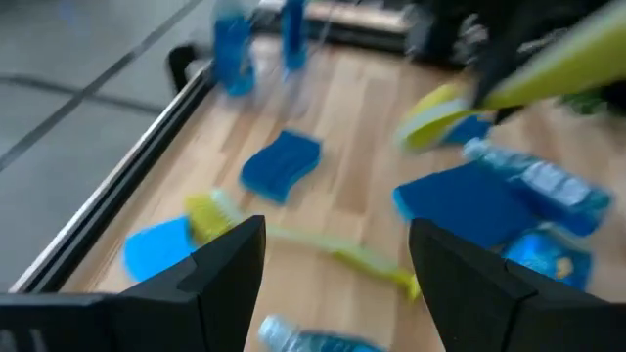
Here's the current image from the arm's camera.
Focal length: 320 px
How far in front of the tool tip does the blue sponge located at [286, 160] sit along the approach axis, ignoring sideways offset (inches)?
=> 11.7
The blue sponge located at [286, 160]: left or right of the hand?
=> left
How much distance separates the camera from the soap bottle located at [565, 200] (inches)?
=> 14.2
What lateral offset do the fingertips have to make up to be aligned with the soap bottle located at [565, 200] (inches)? Count right as positive.
=> 10.9
